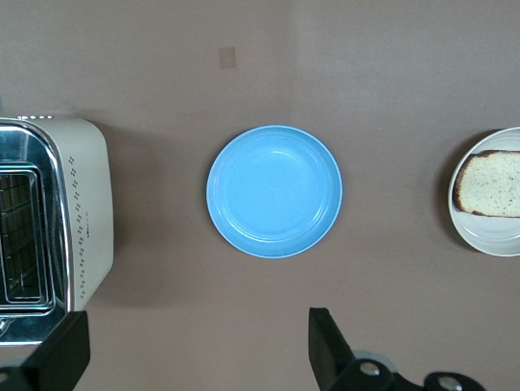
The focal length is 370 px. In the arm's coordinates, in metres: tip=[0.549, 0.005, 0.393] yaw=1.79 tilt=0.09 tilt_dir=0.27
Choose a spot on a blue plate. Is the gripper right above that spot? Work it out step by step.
Blue plate: at (273, 184)
Spot straight below the gripper: (216, 172)
Error right in the image ≈ 0.086 m
Error up in the image ≈ -0.022 m
Image right, in the arm's axes = (cos(yaw), sin(yaw)) = (cos(1.79), sin(1.79)) = (-0.217, 0.976)
Image up, in the arm's axes = (-sin(yaw), cos(yaw)) = (-0.976, -0.217)
Move = error right · image right + error up · image up = 0.086 · (-0.217, 0.976) + (-0.022) · (-0.976, -0.217) = (0.003, 0.089) m
Goal = tip + move = (0.549, 0.005) + (0.003, 0.089) = (0.552, 0.094) m
Length of the move = √(0.003² + 0.089²) = 0.089 m
Lined up (within 0.02 m)? 0.089 ≥ 0.02, so no
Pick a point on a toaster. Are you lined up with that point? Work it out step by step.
Toaster: at (36, 168)
Spot straight below the gripper: (216, 172)
Error right in the image ≈ -0.177 m
Error up in the image ≈ 0.035 m
Image right, in the arm's axes = (cos(yaw), sin(yaw)) = (cos(1.79), sin(1.79)) = (-0.217, 0.976)
Image up, in the arm's axes = (-sin(yaw), cos(yaw)) = (-0.976, -0.217)
Move = error right · image right + error up · image up = -0.177 · (-0.217, 0.976) + 0.035 · (-0.976, -0.217) = (0.004, -0.180) m
Goal = tip + move = (0.549, 0.005) + (0.004, -0.180) = (0.553, -0.175) m
Length of the move = √(0.004² + (-0.180)²) = 0.180 m
Lined up (within 0.02 m)? 0.180 ≥ 0.02, so no
